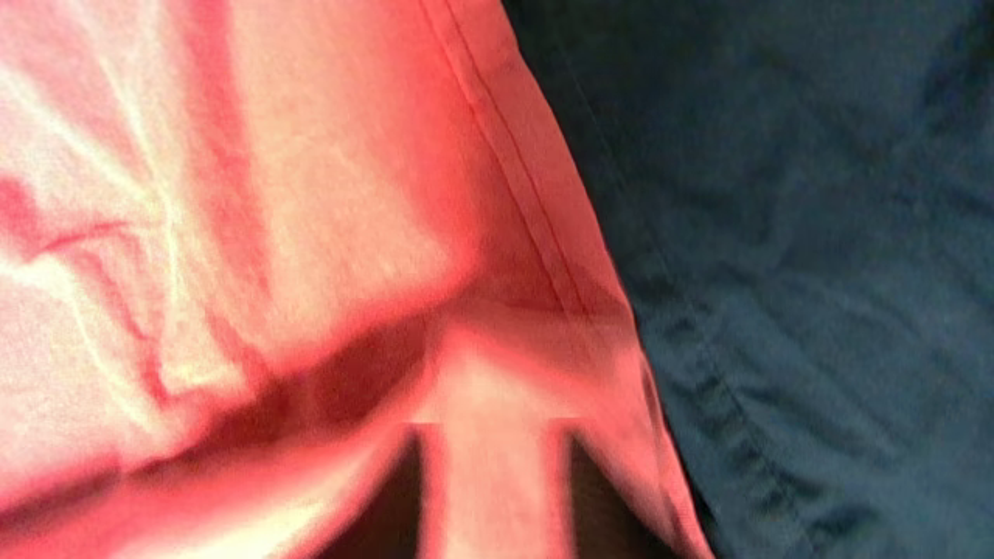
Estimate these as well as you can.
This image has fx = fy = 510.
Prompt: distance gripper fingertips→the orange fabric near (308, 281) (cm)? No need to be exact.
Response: 10 centimetres

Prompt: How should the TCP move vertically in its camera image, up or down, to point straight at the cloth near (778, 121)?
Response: up

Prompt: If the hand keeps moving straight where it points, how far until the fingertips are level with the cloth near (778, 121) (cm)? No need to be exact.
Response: 6 centimetres

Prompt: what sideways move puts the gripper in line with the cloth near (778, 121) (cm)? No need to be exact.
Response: 7 centimetres to the right

